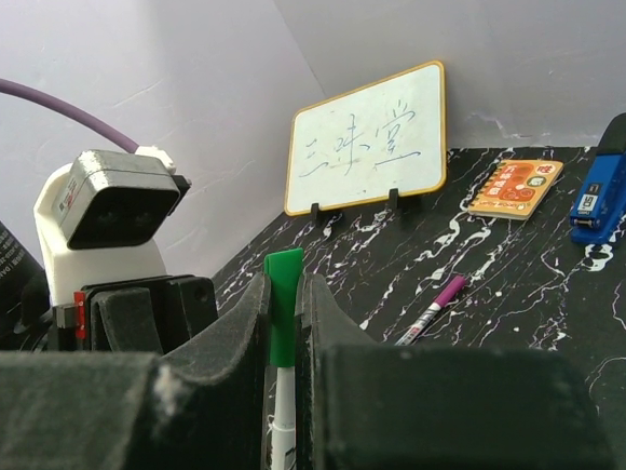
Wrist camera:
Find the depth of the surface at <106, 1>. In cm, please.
about 65.7 centimetres
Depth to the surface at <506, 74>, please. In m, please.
about 0.577 metres
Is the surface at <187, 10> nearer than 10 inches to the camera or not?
no
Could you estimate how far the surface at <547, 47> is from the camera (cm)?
about 51.5 centimetres
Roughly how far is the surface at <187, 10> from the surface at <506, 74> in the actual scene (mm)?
about 530 millimetres
